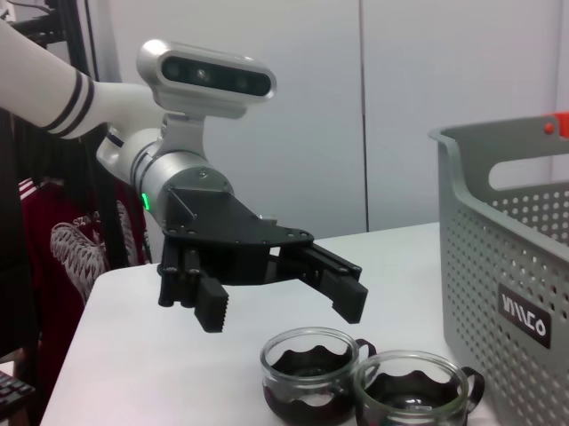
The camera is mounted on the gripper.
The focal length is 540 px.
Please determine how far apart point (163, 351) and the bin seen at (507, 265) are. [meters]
0.330

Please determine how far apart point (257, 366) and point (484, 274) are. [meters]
0.215

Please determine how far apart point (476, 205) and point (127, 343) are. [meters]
0.364

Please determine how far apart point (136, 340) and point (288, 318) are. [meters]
0.154

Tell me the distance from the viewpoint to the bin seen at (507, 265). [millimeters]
337

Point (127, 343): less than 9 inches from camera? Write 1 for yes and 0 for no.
0

